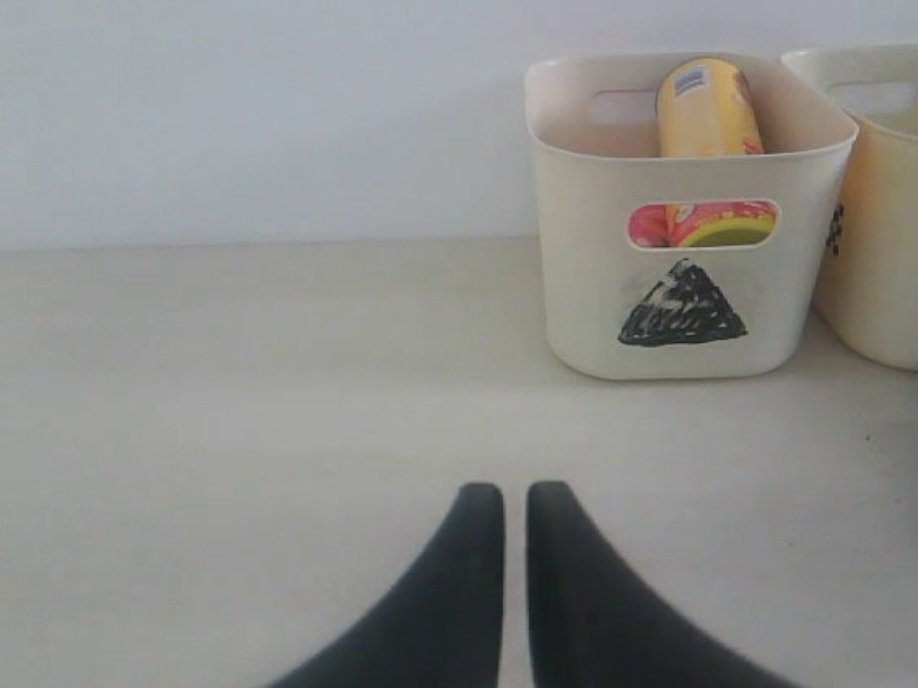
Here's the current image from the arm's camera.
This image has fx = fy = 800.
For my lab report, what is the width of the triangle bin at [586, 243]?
~6.3 inches

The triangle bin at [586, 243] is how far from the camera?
~17.3 inches

